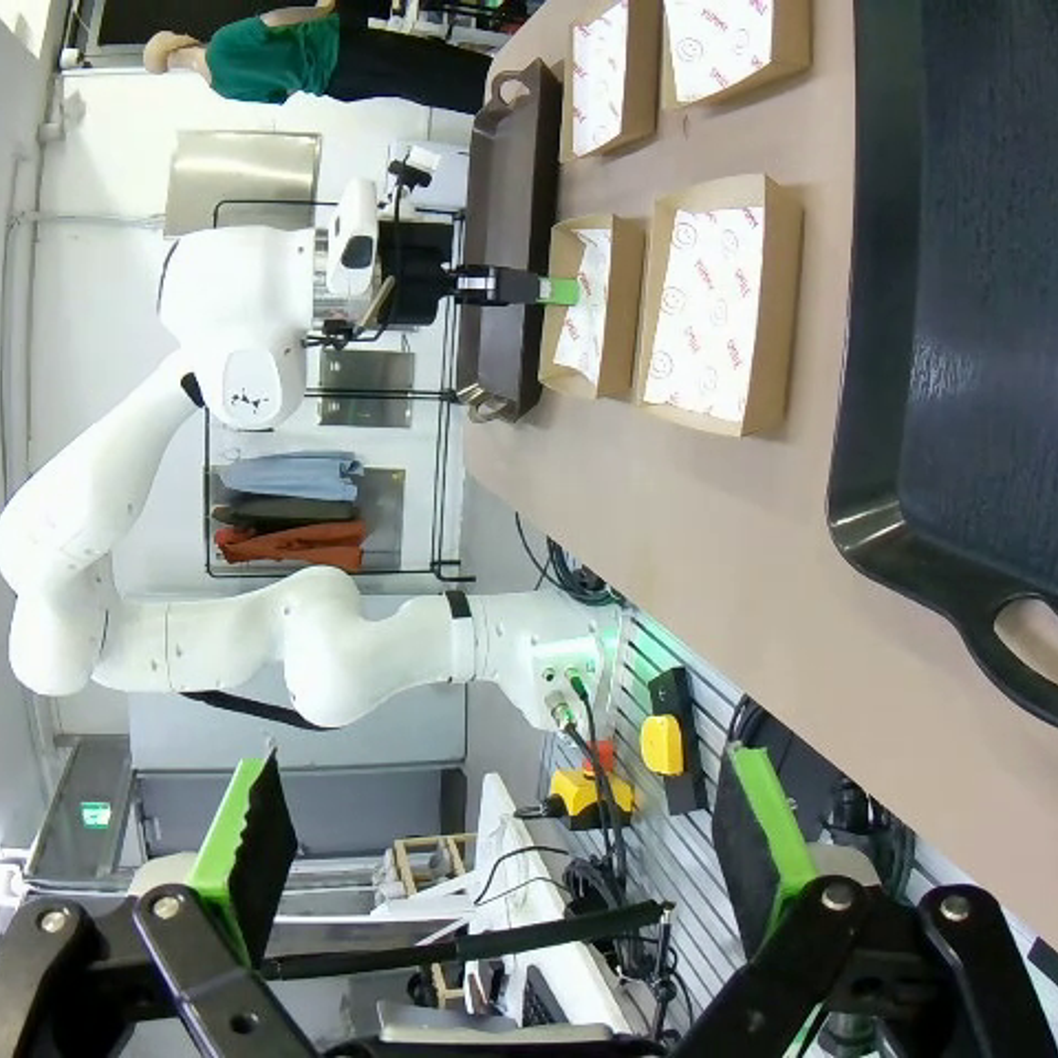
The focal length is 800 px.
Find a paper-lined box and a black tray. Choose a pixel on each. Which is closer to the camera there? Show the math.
Paper-lined box: pixel (591, 336), depth ≈ 62.7 cm
Black tray: pixel (1012, 441), depth ≈ 25.8 cm
Comparison: 25.8 < 62.7
Answer: black tray
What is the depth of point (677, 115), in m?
0.499
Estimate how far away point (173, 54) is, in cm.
235.2
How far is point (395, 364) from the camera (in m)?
4.214
